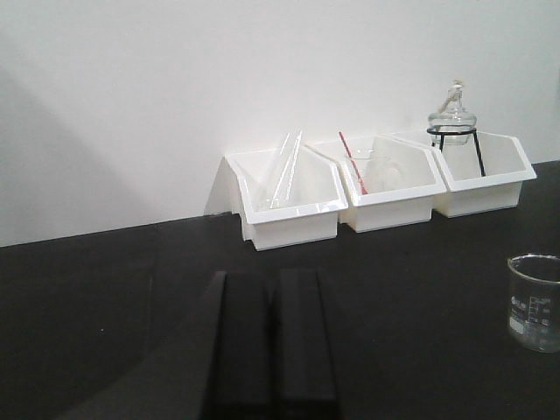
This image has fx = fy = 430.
Query: Range to the point at x=248, y=38?
Result: about 76.2 cm
Query: Check: the point at x=275, y=199 nearer than 50 cm to camera?
Result: no
Query: The point at x=495, y=144 — depth?
Result: about 75.7 cm
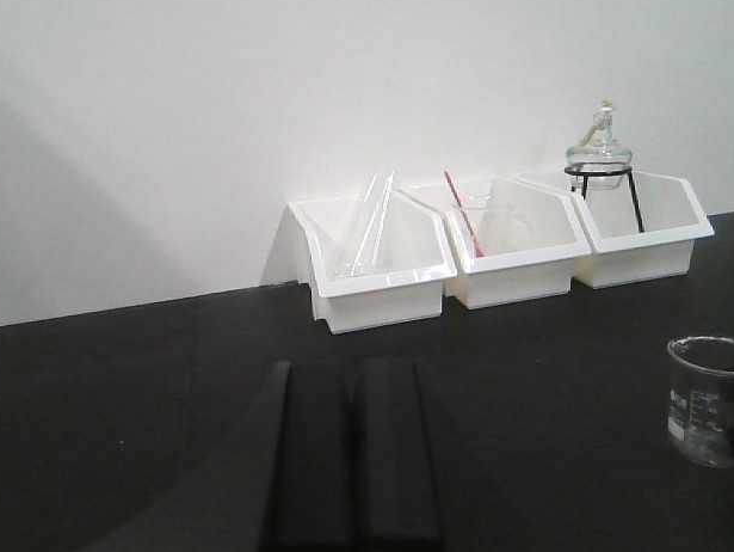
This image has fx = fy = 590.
Query: Range to the point at x=714, y=445?
Result: about 39.3 cm
Query: Check: the point at x=221, y=479 nearer than 14 cm to camera?
Result: yes
Query: The point at x=495, y=116 — depth?
Result: about 84.0 cm
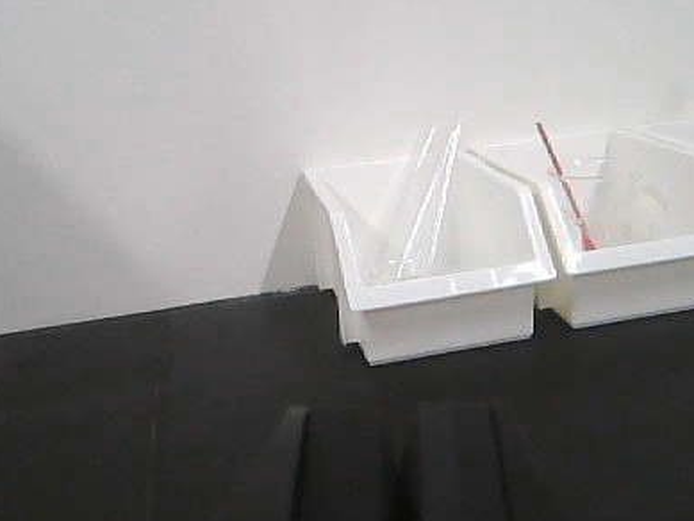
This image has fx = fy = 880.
Query: Range to the point at x=370, y=498?
Result: about 9.5 cm
Query: Check: the point at x=684, y=432 nearer than 30 cm to camera?
Result: no
Query: The point at x=120, y=446 — depth?
Result: about 57.4 cm
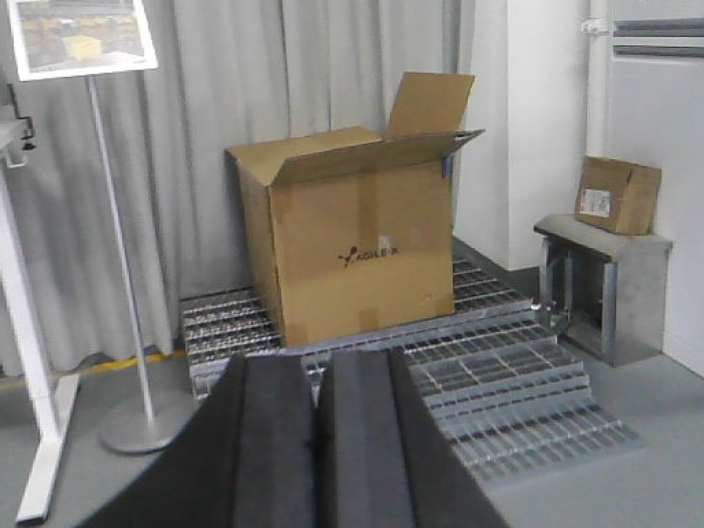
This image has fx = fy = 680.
Query: Range to the point at x=51, y=521?
Result: about 155.3 cm
Query: Check: the point at x=153, y=81 nearer than 300 cm to camera?
Result: yes
Query: The point at x=192, y=222 — depth?
Result: about 226.9 cm
